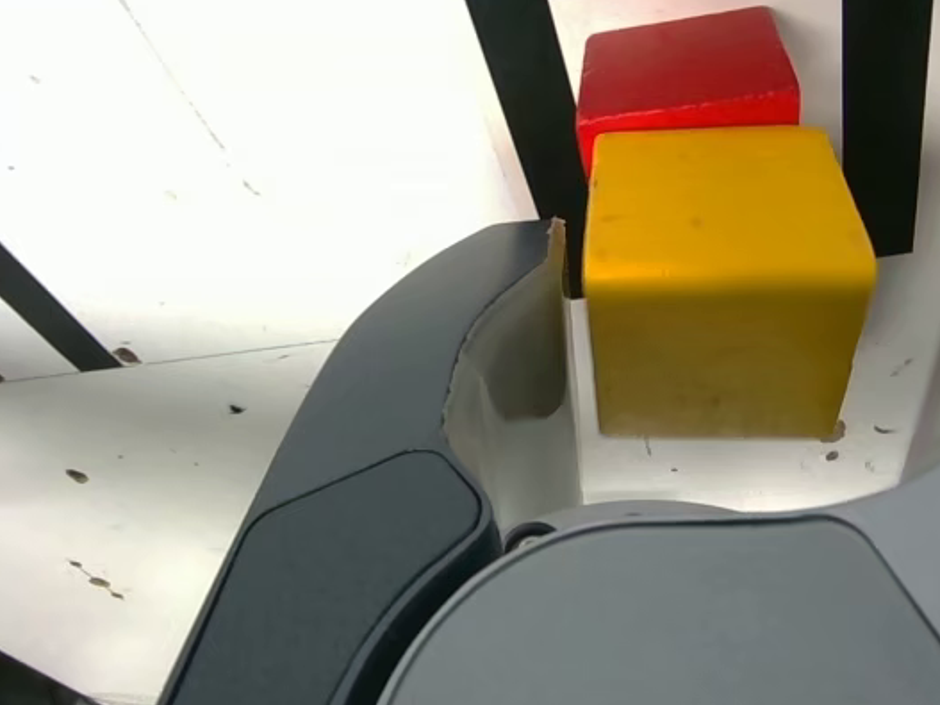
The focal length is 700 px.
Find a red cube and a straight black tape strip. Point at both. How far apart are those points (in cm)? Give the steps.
Red cube: pixel (685, 63), depth ≈ 13.7 cm
Straight black tape strip: pixel (36, 311), depth ≈ 23.7 cm
Difference in the image plane ≈ 21.1 cm
Depth difference = 23.7 − 13.7 = 10.0 cm
Straight-line distance = √(difference in the image plane² + depth difference²) = √(21.1² + 10.0²) = 23.3 cm
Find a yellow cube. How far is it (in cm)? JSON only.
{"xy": [723, 273], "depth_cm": 9.7}
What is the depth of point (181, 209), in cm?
20.1
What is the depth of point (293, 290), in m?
0.22
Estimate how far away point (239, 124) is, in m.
0.18
